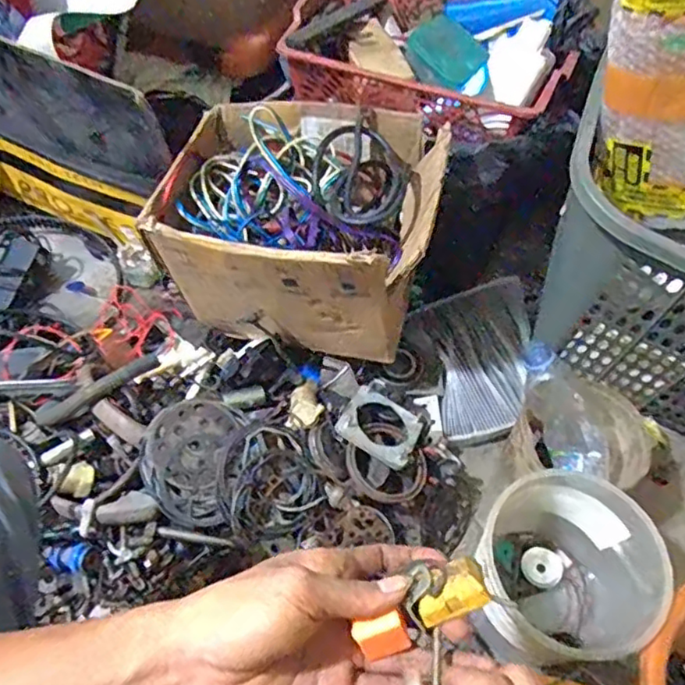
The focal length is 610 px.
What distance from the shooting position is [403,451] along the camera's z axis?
67.7cm

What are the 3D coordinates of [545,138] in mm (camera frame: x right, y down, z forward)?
(249, -250, 750)

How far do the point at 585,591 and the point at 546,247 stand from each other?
42.9 cm

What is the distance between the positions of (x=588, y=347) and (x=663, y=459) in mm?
192

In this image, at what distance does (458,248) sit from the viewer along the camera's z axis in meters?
0.812

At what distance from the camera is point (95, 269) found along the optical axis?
0.940m

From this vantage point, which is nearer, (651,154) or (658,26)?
(658,26)

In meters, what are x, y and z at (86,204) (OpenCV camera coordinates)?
(-0.379, -0.204, 0.908)

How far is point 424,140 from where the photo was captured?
72.2cm

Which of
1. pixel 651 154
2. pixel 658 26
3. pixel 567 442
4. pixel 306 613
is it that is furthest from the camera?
pixel 567 442

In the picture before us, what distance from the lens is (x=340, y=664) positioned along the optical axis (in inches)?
12.69

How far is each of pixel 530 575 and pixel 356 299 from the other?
368mm

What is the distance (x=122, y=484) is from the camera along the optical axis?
659 mm

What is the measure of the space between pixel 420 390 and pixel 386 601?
0.519m

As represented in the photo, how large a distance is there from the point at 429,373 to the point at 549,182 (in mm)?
291

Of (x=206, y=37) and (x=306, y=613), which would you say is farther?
(x=206, y=37)

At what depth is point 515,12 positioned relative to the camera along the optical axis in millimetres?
782

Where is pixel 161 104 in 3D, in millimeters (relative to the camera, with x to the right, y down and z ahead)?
(-251, -328, 846)

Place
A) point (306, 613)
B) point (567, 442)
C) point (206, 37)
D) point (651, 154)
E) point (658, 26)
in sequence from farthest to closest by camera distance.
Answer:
point (206, 37) → point (567, 442) → point (651, 154) → point (658, 26) → point (306, 613)

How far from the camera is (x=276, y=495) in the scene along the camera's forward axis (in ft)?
2.155

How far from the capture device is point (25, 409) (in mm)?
726

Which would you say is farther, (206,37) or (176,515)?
(206,37)

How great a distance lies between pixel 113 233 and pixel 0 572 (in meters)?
0.621
